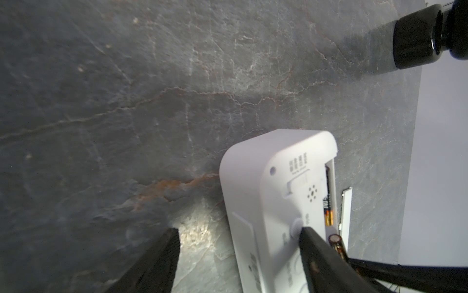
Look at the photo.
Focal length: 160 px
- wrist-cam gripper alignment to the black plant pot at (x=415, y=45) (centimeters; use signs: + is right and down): 32, -10
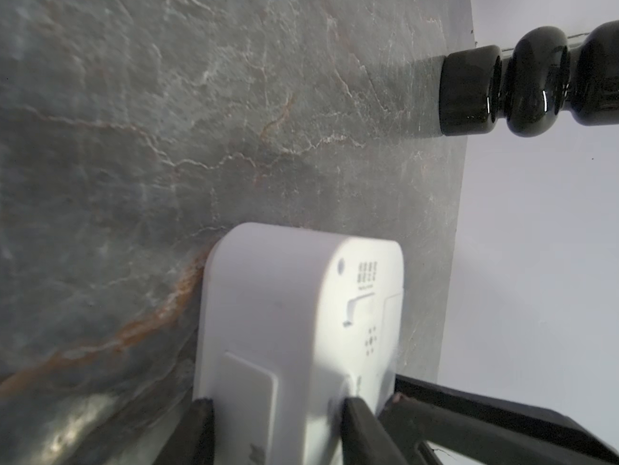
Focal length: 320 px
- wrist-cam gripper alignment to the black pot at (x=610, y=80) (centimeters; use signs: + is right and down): 31, -8
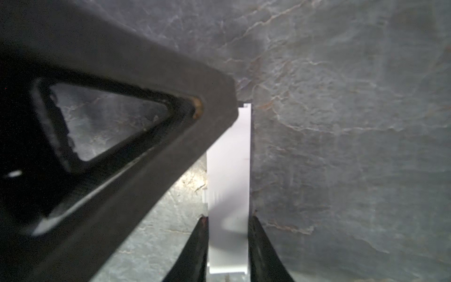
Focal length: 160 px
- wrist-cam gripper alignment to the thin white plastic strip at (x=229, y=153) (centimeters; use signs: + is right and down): 0, -4
